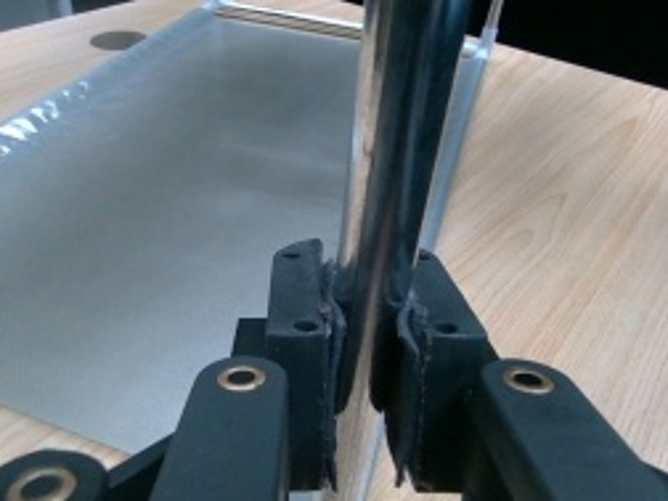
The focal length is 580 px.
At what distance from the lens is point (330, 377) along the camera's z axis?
83mm

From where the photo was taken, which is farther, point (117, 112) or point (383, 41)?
point (117, 112)

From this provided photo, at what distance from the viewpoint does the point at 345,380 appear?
9.0cm

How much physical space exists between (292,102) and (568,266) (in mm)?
225

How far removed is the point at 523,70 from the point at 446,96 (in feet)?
1.577

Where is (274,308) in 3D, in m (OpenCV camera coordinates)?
(-0.009, 0.009, 0.086)

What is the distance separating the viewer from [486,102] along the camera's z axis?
44.9 centimetres

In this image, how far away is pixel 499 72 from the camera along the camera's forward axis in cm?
50.3

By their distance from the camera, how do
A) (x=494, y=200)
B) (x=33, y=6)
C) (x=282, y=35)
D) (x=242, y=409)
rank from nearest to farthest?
(x=242, y=409) < (x=494, y=200) < (x=282, y=35) < (x=33, y=6)

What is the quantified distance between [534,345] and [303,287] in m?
0.185

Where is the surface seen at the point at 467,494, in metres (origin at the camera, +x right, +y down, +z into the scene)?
(0.018, 0.033, 0.078)

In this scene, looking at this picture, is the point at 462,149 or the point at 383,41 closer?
the point at 383,41

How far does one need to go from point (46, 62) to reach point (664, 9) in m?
0.847

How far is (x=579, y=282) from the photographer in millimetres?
287

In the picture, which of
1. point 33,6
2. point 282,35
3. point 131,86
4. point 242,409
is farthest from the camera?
point 33,6

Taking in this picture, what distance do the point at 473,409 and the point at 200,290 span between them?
0.196 meters

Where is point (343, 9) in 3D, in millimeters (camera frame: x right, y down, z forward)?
(9, -253, 609)

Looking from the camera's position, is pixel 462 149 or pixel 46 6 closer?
pixel 462 149

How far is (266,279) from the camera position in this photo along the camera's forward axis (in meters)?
0.265

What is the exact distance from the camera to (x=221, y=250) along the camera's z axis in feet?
0.912

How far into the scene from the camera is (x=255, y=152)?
35.7 cm

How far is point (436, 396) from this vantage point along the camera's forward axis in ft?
0.260
